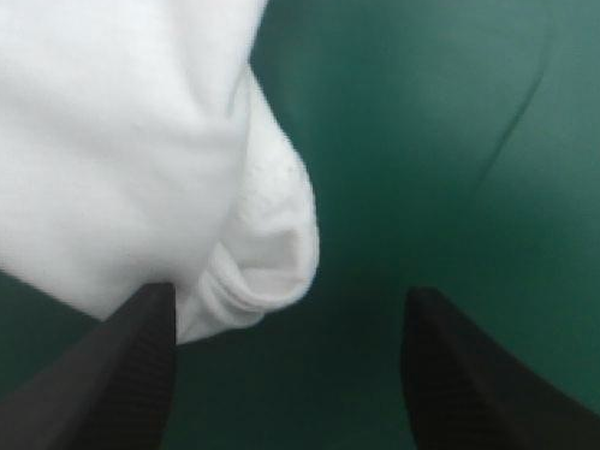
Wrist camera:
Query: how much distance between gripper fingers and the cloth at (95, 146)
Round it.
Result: 5 cm.
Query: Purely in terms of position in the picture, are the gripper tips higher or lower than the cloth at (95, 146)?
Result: Lower.
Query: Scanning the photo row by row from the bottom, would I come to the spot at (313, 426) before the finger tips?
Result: Yes.
